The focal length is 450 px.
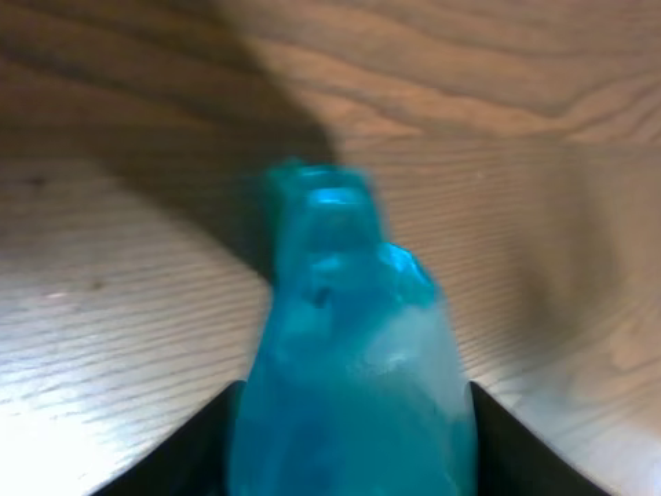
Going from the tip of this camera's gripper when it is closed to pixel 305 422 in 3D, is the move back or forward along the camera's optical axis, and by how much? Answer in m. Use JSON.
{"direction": "back", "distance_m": 0.026}

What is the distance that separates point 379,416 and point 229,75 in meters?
0.135

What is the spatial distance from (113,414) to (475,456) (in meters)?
0.132

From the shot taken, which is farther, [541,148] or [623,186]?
[623,186]

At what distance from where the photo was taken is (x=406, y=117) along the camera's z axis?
213mm

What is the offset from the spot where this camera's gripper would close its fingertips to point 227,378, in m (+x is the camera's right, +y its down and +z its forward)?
(-0.043, 0.018, 0.083)

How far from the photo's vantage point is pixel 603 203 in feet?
1.120

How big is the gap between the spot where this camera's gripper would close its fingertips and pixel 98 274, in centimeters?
9.7

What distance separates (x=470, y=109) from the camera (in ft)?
0.779

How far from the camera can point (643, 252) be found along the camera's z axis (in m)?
0.404

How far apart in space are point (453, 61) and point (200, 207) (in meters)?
0.150

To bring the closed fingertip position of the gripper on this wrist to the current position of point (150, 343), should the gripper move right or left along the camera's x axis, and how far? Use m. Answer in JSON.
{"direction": "left", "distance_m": 0.066}

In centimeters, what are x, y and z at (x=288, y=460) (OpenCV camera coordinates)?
(-0.6, 3.2, 6.8)

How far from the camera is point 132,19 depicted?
0.467 ft

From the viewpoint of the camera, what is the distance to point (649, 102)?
14.42 inches

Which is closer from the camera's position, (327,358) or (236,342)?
(327,358)

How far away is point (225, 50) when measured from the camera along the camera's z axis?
0.160 metres

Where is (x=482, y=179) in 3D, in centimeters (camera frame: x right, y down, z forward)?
(8.7, -3.9, 25.1)

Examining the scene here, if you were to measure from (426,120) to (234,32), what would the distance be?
10.2 centimetres

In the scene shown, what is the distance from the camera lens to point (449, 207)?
0.239 meters

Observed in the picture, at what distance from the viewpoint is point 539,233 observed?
29.3cm

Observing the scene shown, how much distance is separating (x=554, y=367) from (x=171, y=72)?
0.327m

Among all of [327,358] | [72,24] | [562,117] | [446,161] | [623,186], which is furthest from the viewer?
[623,186]

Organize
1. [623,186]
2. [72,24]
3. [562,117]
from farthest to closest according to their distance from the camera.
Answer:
[623,186]
[562,117]
[72,24]

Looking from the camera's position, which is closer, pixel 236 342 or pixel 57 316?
pixel 57 316

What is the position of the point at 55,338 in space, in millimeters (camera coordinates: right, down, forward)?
(-86, 28, 142)
